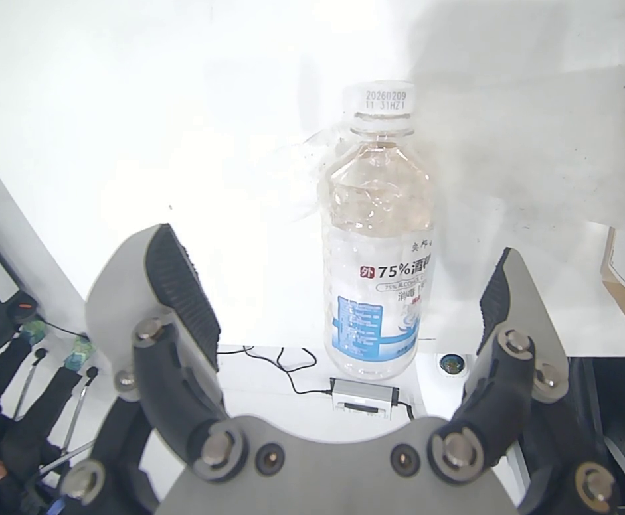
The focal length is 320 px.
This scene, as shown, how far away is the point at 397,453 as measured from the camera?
0.062m

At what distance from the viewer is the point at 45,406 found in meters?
1.600

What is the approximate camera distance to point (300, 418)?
1544 millimetres

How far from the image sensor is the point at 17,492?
1.476 m

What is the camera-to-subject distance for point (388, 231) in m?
0.154

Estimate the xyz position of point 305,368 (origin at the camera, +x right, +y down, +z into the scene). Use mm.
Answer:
(-26, 454, 1334)

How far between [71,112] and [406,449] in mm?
297

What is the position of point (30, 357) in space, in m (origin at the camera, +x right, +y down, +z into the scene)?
(-1.681, 0.596, 1.959)

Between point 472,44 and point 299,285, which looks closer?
point 472,44

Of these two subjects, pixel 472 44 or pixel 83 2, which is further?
pixel 83 2

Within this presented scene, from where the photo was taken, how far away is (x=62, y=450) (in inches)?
68.37

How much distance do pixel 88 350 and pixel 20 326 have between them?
345 mm

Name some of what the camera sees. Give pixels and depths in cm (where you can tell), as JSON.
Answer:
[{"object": "white table", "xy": [125, 48], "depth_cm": 19.3}, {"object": "clear bottle", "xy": [374, 255]}]

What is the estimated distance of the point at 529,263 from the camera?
7.89 inches

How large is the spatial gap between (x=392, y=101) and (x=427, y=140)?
5.1 cm

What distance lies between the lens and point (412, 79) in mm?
158

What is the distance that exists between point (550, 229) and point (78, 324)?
205.7 cm

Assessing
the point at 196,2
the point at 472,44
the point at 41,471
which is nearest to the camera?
the point at 472,44
